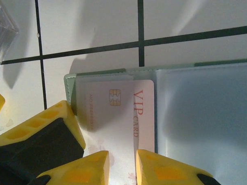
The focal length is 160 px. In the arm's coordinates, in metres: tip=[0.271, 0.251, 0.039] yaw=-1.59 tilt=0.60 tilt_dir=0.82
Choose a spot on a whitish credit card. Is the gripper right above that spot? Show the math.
Whitish credit card: pixel (119, 109)
Where the gripper would land: (134, 147)
Gap right in the picture ≈ -0.010 m
Gap up in the picture ≈ 0.026 m
Picture right, in the arm's axes = (cos(yaw), sin(yaw)) = (cos(-1.59), sin(-1.59)) = (-0.019, -1.000)
Picture up, in the arm's axes = (-sin(yaw), cos(yaw)) = (1.000, -0.019)
Move = gap right × picture right + gap up × picture up = -0.010 × (-0.019, -1.000) + 0.026 × (1.000, -0.019) = (0.026, 0.010) m
New position = tip + move = (0.271, 0.251) + (0.026, 0.010) = (0.297, 0.261) m
Distance to move = √(0.026² + 0.010²) = 0.028 m
Lined up (within 0.02 m)? 0.028 ≥ 0.02, so no
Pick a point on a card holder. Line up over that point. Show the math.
Card holder: pixel (200, 122)
Where the gripper would land: (134, 147)
Gap right in the picture ≈ 0.040 m
Gap up in the picture ≈ 0.021 m
Picture right, in the arm's axes = (cos(yaw), sin(yaw)) = (cos(-1.59), sin(-1.59)) = (-0.019, -1.000)
Picture up, in the arm's axes = (-sin(yaw), cos(yaw)) = (1.000, -0.019)
Move = gap right × picture right + gap up × picture up = 0.040 × (-0.019, -1.000) + 0.021 × (1.000, -0.019) = (0.020, -0.040) m
New position = tip + move = (0.271, 0.251) + (0.020, -0.040) = (0.291, 0.211) m
Distance to move = √(0.020² + (-0.040)²) = 0.045 m
Lined up before moving (within 0.02 m)? 0.045 ≥ 0.02, so no
